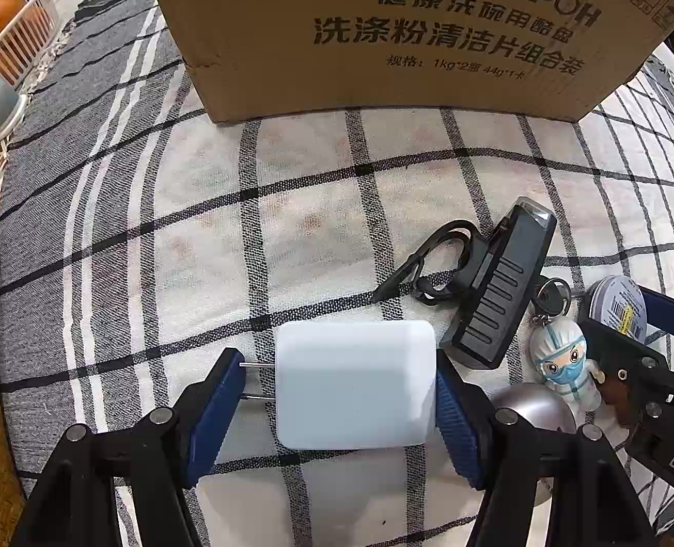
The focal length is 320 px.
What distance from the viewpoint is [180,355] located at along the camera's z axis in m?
0.12

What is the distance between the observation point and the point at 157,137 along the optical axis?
13.8cm

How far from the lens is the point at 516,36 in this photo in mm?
88

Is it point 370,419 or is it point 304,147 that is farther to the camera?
point 304,147

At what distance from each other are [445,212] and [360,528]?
14.6cm

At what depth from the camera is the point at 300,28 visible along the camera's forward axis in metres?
0.09

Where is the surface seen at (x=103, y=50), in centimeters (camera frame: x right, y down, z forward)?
(-19.3, -18.5, 15.8)

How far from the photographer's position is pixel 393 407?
0.10 metres

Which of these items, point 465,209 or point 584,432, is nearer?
point 584,432

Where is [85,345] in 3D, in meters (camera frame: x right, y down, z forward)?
(-0.121, 0.035, 0.115)

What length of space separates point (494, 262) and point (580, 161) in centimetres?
12.3

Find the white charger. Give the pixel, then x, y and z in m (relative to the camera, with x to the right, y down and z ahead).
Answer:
[355, 384], at (0.006, 0.036, 0.097)

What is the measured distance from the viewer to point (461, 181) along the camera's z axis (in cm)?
13.8

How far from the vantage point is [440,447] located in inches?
4.48

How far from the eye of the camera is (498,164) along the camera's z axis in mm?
142

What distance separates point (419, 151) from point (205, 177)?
101mm

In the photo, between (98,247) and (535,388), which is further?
(98,247)

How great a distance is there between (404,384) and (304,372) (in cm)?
3.2
